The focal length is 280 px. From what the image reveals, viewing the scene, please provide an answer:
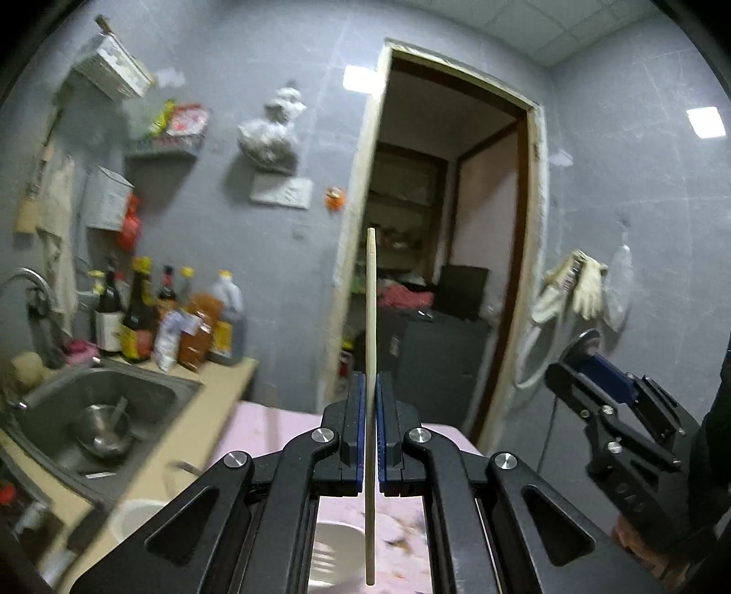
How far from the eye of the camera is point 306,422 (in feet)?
1.647

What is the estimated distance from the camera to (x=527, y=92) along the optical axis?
858 millimetres

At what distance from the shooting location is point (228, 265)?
74.4cm

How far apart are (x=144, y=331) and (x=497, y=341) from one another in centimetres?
125.5

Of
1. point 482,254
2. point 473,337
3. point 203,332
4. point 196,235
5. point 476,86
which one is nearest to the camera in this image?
point 203,332

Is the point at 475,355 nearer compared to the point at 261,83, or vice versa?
the point at 261,83

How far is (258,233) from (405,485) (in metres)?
0.802

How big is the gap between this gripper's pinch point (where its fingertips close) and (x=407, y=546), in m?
0.287

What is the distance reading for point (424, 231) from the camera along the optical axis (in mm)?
2180

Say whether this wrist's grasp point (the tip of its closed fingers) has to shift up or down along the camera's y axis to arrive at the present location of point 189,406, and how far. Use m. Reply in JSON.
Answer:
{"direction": "down", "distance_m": 0.161}

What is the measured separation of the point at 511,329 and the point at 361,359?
3.511 feet

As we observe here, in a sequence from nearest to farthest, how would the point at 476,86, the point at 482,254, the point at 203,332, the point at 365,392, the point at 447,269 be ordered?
the point at 365,392, the point at 203,332, the point at 476,86, the point at 482,254, the point at 447,269

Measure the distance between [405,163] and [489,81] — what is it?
131.3 cm

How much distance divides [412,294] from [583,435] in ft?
4.729

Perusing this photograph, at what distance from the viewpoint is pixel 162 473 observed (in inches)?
10.33

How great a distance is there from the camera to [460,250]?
6.093 feet

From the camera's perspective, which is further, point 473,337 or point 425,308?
point 425,308

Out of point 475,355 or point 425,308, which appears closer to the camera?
point 475,355

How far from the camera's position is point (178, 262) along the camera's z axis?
0.709m

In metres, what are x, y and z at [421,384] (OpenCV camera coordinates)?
(0.268, 0.376, 1.323)

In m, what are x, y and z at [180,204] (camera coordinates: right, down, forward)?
(-0.577, -0.319, 0.683)

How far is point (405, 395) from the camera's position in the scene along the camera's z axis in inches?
51.81

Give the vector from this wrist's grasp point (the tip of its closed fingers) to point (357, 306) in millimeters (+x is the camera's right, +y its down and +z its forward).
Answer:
(-74, -45, 2010)

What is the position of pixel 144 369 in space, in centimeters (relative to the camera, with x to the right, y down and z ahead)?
(-55.5, 15.3, 52.2)

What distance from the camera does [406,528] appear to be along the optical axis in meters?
0.281

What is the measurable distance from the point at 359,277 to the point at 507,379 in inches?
51.96

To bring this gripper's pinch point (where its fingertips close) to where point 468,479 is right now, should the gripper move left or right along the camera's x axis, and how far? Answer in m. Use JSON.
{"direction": "right", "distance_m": 0.026}
